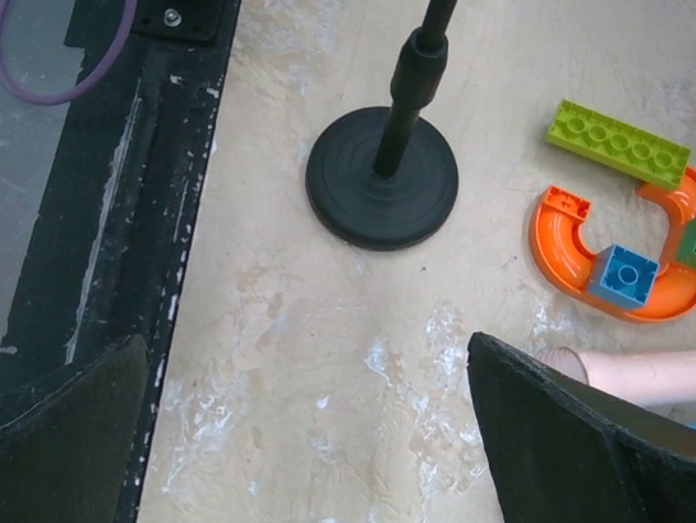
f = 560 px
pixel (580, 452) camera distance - 9.3 centimetres.
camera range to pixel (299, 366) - 37.5 centimetres.
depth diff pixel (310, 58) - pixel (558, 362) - 8.0 centimetres.
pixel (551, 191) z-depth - 40.7 centimetres.
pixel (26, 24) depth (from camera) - 42.2 centimetres.
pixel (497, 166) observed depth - 42.6 centimetres.
